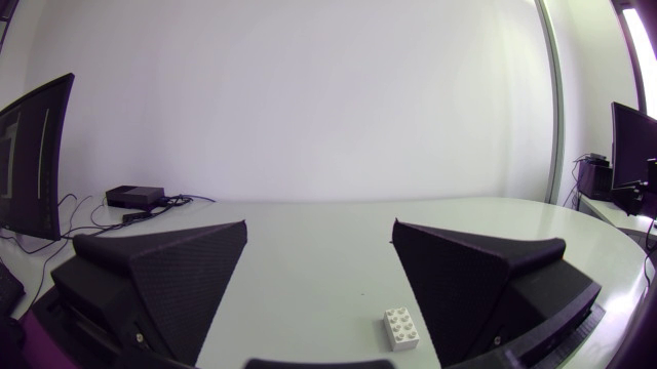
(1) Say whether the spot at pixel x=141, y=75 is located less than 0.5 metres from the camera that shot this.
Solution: no
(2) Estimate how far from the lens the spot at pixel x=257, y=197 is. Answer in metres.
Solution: 0.801 metres
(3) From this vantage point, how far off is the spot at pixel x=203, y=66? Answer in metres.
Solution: 0.715 metres
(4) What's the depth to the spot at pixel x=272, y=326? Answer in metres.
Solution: 0.256 metres
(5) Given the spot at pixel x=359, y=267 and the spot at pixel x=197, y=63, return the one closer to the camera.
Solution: the spot at pixel x=359, y=267
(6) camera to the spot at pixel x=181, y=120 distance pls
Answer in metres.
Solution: 0.740 metres
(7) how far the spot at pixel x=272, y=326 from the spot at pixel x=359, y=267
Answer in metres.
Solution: 0.211 metres
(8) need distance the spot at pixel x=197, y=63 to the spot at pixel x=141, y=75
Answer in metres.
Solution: 0.282 metres
